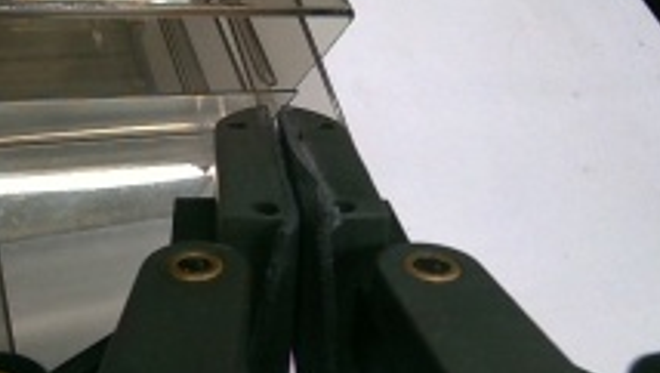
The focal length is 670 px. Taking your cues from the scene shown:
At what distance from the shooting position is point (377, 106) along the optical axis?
304 mm

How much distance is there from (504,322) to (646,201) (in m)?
0.33

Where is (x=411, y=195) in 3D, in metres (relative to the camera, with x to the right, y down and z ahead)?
(0.033, 0.004, 0.288)

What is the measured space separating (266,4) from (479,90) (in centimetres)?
22.2

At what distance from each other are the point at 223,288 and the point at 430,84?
0.27m

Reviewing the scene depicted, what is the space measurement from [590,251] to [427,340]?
28.4 cm

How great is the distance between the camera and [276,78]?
16.5 centimetres

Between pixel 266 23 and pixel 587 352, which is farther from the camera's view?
pixel 587 352

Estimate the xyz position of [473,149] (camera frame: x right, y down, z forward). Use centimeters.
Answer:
(6.4, -1.7, 32.2)

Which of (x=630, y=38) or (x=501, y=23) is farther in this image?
(x=630, y=38)

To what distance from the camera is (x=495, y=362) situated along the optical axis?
6.4 cm

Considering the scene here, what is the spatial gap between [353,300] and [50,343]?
13.3cm

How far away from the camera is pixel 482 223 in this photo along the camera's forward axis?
30.2cm

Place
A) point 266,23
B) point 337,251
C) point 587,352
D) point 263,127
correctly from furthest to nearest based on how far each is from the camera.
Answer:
point 587,352 > point 266,23 > point 263,127 > point 337,251

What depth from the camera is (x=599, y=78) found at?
411 mm

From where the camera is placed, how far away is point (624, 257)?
339mm

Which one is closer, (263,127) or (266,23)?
(263,127)

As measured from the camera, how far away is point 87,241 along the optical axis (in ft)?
0.67

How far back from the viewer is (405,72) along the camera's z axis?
325 mm

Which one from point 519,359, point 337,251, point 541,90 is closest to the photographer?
point 519,359

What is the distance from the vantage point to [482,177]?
317 mm

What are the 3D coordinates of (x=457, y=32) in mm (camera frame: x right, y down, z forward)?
(65, -81, 362)

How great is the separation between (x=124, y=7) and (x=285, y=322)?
72 millimetres
